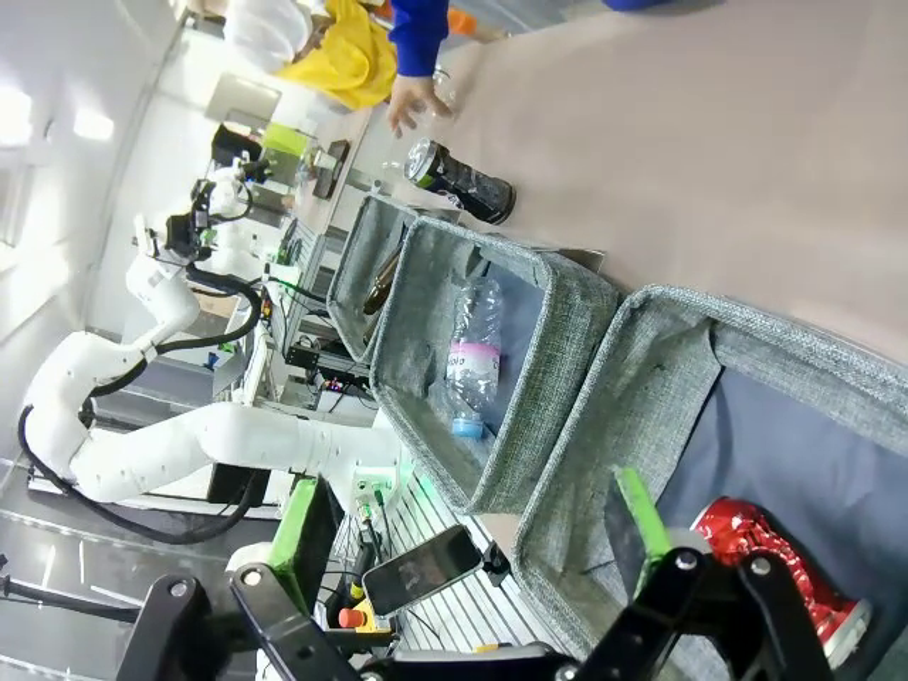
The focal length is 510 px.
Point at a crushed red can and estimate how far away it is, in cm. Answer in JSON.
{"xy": [735, 528], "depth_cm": 24.4}
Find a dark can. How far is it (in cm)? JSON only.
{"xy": [487, 197], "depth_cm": 59.8}
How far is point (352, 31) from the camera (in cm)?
208.4
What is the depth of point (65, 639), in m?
2.206
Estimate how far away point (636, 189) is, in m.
0.437
